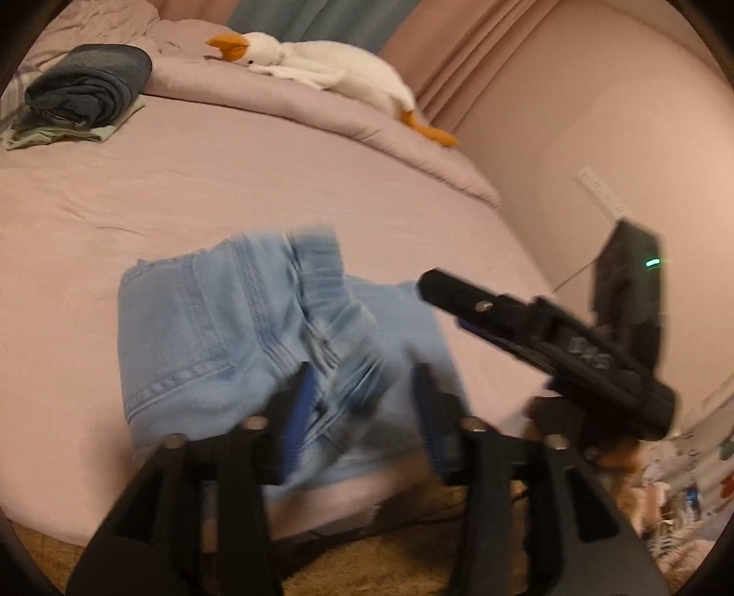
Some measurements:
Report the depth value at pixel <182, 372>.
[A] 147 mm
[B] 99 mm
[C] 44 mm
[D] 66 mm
[A]
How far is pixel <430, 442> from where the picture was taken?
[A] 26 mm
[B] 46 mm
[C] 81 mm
[C]
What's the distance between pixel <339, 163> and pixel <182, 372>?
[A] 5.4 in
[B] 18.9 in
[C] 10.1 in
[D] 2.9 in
[B]
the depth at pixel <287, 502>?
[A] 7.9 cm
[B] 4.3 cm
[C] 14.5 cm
[C]
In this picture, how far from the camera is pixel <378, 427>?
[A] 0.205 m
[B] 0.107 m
[A]
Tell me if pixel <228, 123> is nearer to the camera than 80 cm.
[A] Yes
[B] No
[A]
